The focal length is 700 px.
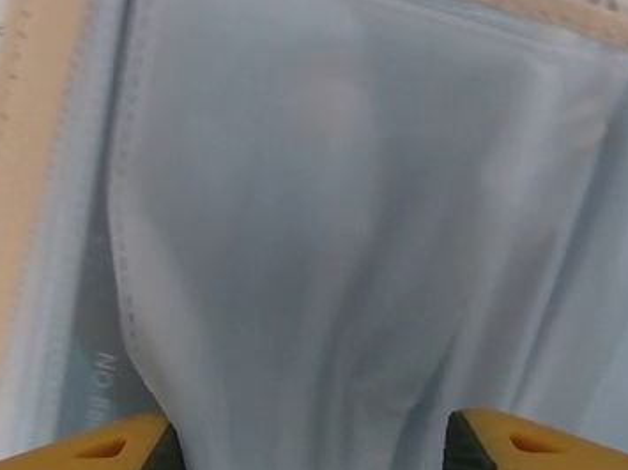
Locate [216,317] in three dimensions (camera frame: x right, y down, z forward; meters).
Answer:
(-0.014, 0.012, 0.102)

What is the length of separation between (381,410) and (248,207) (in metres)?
0.04

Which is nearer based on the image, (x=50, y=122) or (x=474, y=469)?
(x=474, y=469)

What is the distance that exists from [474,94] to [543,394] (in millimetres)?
45

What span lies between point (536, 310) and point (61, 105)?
0.253 ft

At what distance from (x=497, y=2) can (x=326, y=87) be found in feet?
0.09

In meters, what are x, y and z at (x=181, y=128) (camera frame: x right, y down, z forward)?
(-0.019, -0.015, 0.097)

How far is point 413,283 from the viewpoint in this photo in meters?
0.10

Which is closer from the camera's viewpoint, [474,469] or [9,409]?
[474,469]

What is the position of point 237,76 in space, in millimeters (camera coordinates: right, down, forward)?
(-10, -22, 94)

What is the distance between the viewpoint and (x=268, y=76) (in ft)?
0.31

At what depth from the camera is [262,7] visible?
92 millimetres

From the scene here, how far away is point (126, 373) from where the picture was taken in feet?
0.36

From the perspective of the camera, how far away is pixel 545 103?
0.09m

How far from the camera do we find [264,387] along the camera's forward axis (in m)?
0.10

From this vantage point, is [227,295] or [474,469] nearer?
[474,469]

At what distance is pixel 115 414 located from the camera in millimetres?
112

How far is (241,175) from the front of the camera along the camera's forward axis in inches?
3.84

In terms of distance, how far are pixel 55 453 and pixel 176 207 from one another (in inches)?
1.41

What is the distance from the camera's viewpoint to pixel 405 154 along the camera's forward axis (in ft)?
0.31

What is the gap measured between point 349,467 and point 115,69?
0.07 metres
